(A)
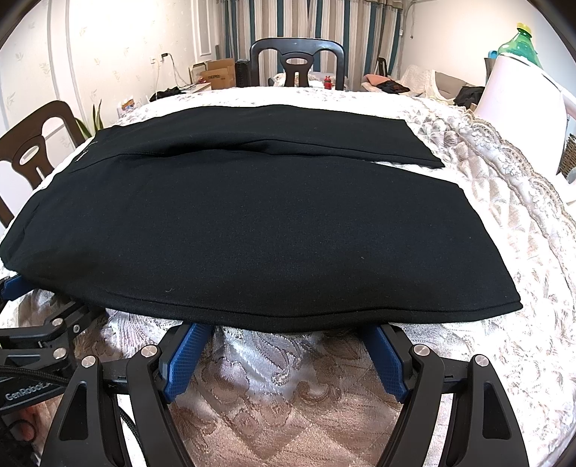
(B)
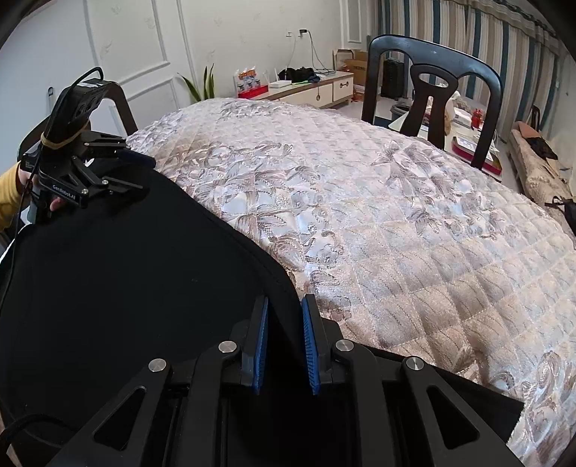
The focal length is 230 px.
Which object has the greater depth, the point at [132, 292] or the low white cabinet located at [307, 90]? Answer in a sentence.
Out of the point at [132, 292] and the low white cabinet located at [307, 90], the one further from the camera is the low white cabinet located at [307, 90].

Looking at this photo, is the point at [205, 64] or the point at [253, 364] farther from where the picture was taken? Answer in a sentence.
Comparing how far the point at [205, 64] and the point at [253, 364] are from the camera, the farther is the point at [205, 64].

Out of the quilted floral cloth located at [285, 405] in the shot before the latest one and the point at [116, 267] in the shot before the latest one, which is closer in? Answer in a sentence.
For the quilted floral cloth located at [285, 405] in the shot before the latest one versus the point at [116, 267] in the shot before the latest one, closer to the camera is the quilted floral cloth located at [285, 405] in the shot before the latest one.

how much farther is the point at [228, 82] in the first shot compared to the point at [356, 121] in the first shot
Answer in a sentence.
The depth gap between the point at [356, 121] in the first shot and the farther point at [228, 82] in the first shot is 233.8 centimeters.

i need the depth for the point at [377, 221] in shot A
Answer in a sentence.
The depth of the point at [377, 221] in shot A is 16.6 centimeters.

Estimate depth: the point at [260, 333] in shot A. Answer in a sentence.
The camera sees the point at [260, 333] in shot A at a depth of 11.0 centimeters.

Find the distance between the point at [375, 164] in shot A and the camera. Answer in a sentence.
The camera sees the point at [375, 164] in shot A at a depth of 22.7 centimeters.

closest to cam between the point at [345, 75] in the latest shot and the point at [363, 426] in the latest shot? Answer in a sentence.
The nearer to the camera, of the point at [345, 75] in the latest shot and the point at [363, 426] in the latest shot, is the point at [363, 426] in the latest shot.

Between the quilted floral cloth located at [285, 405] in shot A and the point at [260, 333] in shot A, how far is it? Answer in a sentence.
From the point at [260, 333] in shot A to the quilted floral cloth located at [285, 405] in shot A it is 4.0 centimeters.

